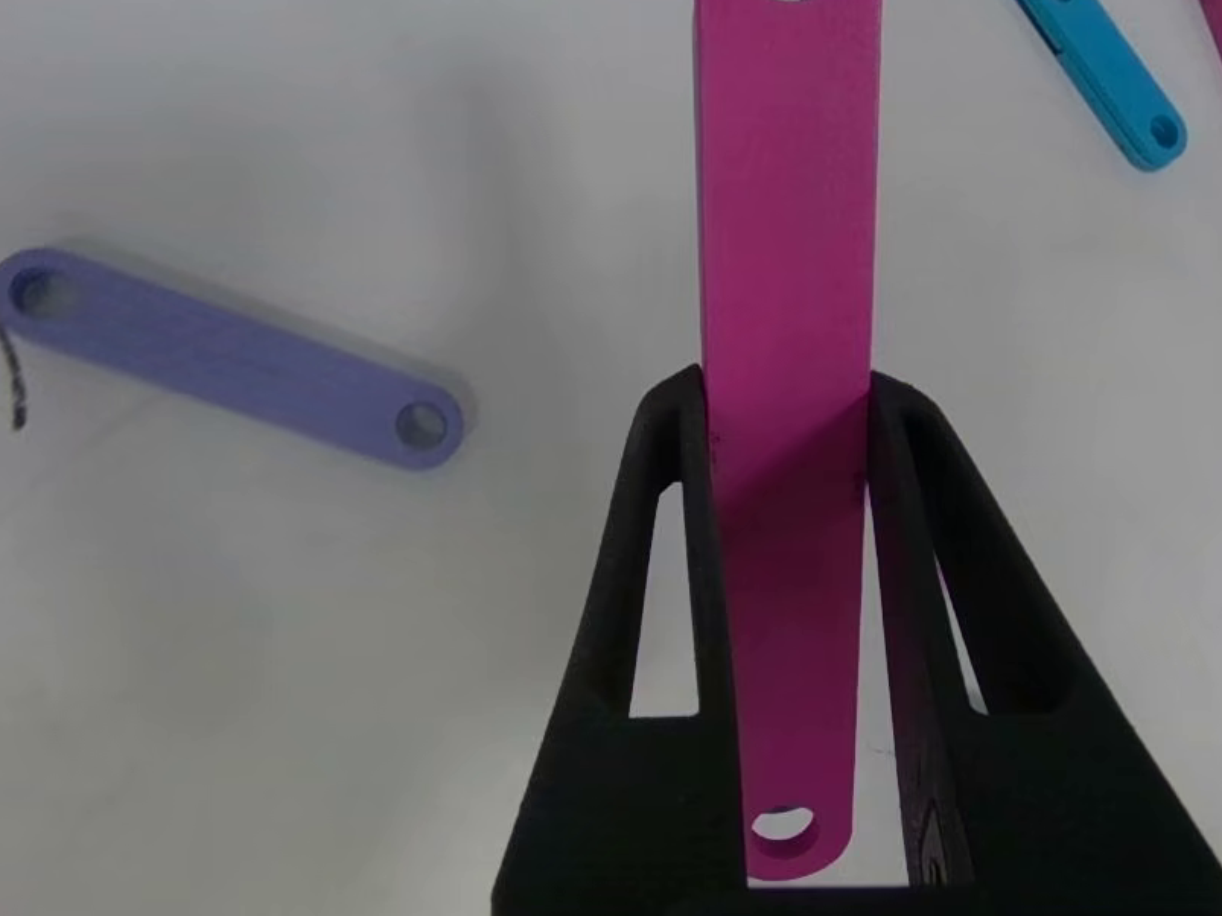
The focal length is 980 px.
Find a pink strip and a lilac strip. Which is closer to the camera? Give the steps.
Pink strip: pixel (789, 212), depth ≈ 11.3 cm
Lilac strip: pixel (225, 361), depth ≈ 18.6 cm
Depths: 11.3 < 18.6
Closer to the camera: pink strip
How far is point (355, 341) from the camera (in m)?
0.205
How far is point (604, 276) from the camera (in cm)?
22.6
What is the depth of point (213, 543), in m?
0.192
